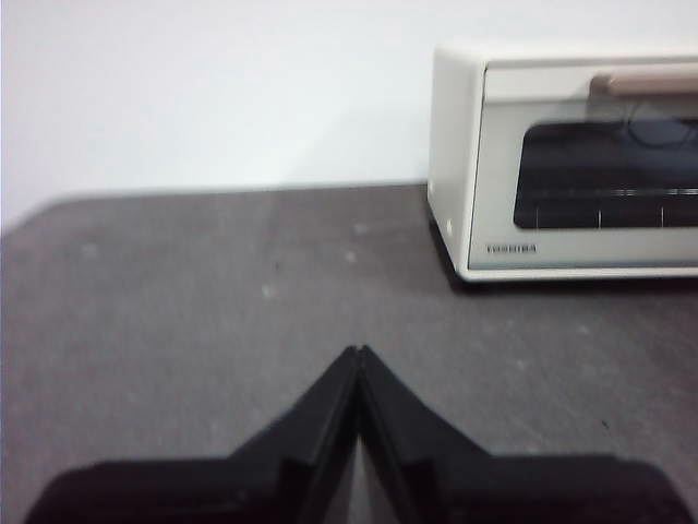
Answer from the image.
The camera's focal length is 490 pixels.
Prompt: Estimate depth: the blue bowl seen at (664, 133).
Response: 364 millimetres

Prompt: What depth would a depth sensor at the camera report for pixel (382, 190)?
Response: 721 millimetres

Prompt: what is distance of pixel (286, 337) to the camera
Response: 389 millimetres

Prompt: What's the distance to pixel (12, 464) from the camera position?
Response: 279 millimetres

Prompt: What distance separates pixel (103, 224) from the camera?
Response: 612 millimetres

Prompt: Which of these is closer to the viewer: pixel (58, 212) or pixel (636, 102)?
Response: pixel (636, 102)

